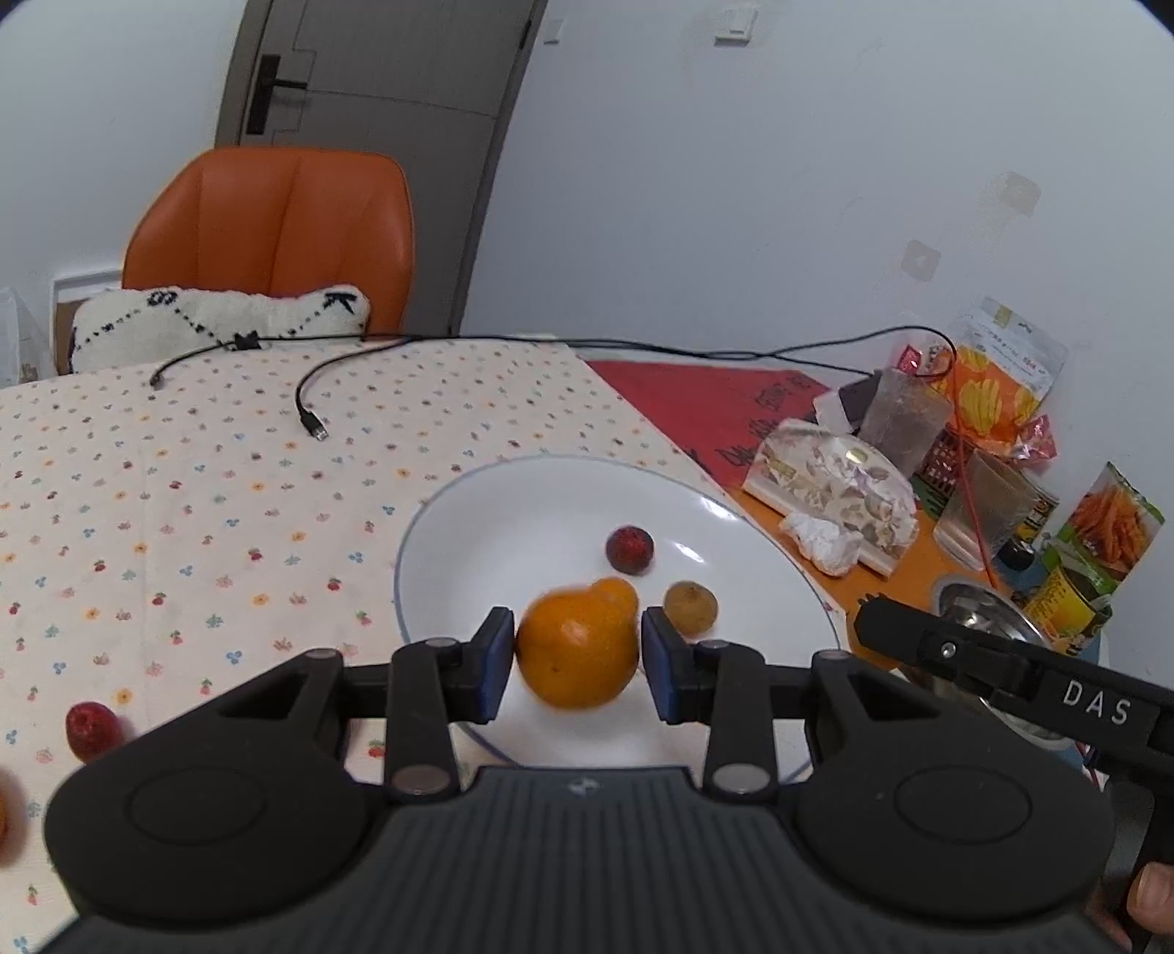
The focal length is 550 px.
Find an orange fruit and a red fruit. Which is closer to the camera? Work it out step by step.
Orange fruit: at (577, 647), depth ≈ 13.7 cm
Red fruit: at (629, 544), depth ≈ 28.4 cm
Compare the depths: 13.7 < 28.4
Closer to the camera: orange fruit
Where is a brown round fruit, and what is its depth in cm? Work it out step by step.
Pixel: (690, 607)
Edge pixels: (674, 584), (708, 629)
Size in pixels = √((708 - 674)² + (629 - 584)²) = 56 px
Real size ≈ 2.8 cm
Distance from the camera = focal length · real size / size in pixels = 550 · 2.8 / 56 = 27.5 cm
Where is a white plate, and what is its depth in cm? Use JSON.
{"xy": [511, 531], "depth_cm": 27.6}
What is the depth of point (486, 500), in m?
0.270
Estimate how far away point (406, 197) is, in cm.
68.8
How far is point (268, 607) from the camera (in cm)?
21.2
